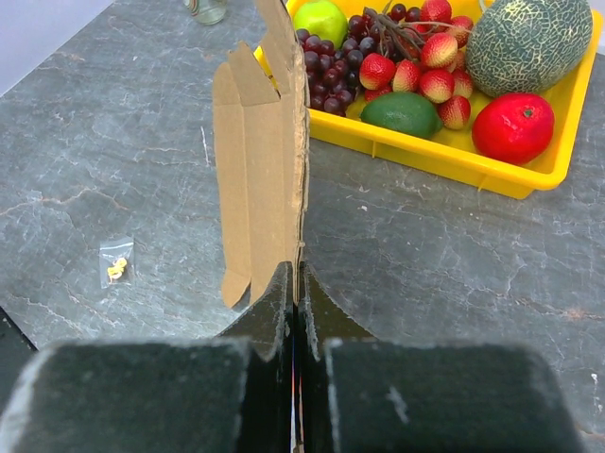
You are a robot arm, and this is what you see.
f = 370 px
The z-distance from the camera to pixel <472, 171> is 15.2 inches.
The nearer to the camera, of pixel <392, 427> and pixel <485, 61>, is pixel <392, 427>.
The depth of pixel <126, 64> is 23.1 inches.
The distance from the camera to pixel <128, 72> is 22.8 inches.
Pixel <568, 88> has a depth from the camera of 15.5 inches.
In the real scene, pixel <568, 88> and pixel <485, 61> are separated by 3.7 inches, point to point.
